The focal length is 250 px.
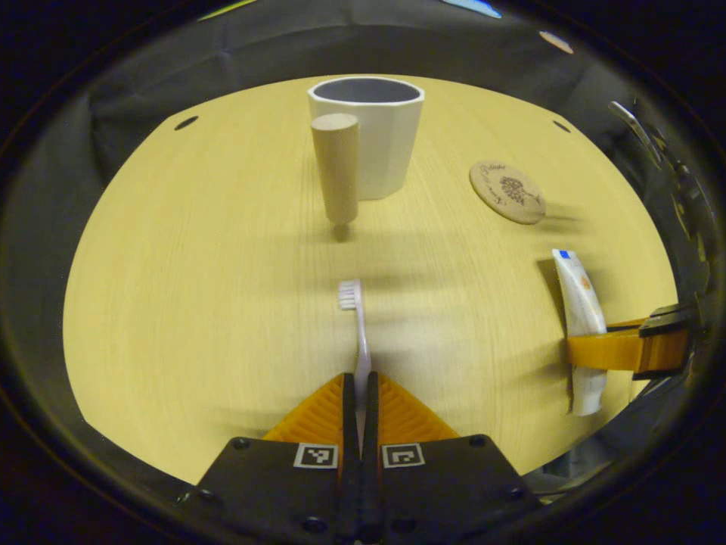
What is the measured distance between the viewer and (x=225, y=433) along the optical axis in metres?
0.12

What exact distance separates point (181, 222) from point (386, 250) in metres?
0.22

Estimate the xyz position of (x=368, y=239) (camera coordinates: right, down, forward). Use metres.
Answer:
(0.005, -0.030, 0.193)

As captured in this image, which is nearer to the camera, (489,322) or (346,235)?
(489,322)

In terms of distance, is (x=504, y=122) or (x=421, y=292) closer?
(x=421, y=292)

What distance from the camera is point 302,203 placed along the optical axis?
0.21 meters

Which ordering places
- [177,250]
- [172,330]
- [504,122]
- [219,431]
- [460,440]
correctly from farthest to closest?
[504,122], [177,250], [172,330], [219,431], [460,440]

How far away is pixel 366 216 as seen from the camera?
7.97 inches

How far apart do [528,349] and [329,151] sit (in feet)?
0.70

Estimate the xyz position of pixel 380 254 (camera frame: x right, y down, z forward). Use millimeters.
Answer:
(14, -16, 188)

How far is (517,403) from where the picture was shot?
0.448ft

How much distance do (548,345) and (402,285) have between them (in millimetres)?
148

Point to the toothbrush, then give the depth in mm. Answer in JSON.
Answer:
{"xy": [360, 332], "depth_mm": 159}

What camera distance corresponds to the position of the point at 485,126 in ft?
0.93

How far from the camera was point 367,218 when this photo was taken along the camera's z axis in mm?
202

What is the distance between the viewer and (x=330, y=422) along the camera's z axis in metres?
0.09

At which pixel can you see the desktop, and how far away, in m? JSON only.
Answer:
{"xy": [196, 303], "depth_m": 0.168}

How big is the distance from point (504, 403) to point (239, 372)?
204 millimetres

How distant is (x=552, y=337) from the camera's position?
158mm
